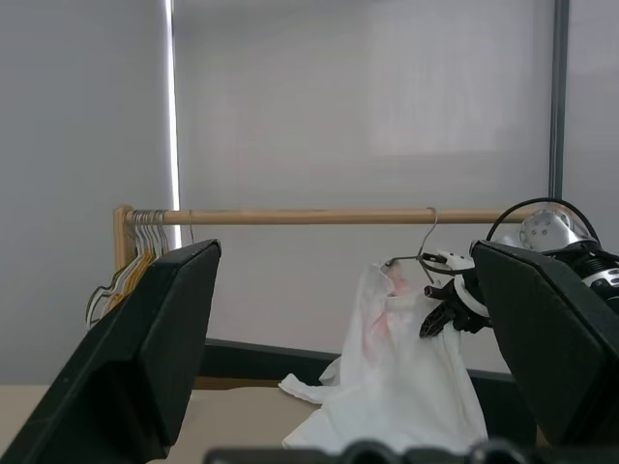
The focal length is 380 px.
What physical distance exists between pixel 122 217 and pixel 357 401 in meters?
0.54

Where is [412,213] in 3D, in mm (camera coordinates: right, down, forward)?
(190, -38, 681)

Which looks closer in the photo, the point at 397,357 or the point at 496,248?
the point at 496,248

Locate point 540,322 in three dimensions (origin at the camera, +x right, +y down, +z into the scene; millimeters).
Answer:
(47, 18, 76)

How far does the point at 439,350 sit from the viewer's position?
539 millimetres

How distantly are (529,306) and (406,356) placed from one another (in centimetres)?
53.7

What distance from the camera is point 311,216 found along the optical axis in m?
0.71

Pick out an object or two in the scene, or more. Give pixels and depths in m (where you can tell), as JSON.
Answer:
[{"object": "white shorts", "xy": [387, 386], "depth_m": 0.591}, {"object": "wire hanger", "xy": [418, 257]}, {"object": "wooden rail", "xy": [290, 216], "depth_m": 0.722}]

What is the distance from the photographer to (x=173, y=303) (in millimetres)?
71

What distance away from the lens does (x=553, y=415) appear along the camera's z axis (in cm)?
7.3

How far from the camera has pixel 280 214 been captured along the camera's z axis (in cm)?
72.7

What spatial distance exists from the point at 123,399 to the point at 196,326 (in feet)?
0.07

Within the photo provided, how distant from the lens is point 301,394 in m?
0.65

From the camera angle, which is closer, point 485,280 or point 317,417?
point 485,280

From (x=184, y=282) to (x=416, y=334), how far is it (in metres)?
0.55

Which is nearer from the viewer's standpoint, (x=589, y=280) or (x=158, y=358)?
(x=158, y=358)

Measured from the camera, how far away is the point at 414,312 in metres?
0.59

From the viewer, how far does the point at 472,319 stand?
47.4cm
